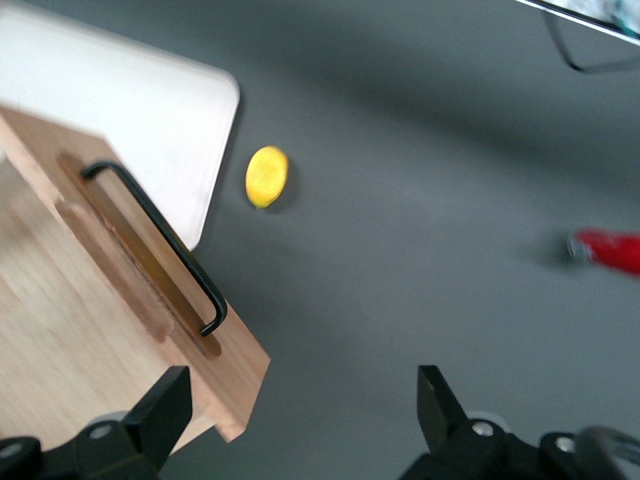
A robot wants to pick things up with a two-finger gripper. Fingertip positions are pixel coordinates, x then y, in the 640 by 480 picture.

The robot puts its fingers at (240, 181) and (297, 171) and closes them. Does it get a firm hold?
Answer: Yes

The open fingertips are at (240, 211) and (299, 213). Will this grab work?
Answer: No

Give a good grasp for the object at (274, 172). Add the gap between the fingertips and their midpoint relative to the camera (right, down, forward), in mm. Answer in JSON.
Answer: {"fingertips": [[243, 176], [294, 179]], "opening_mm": 74, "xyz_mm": [-80, -91, 560]}

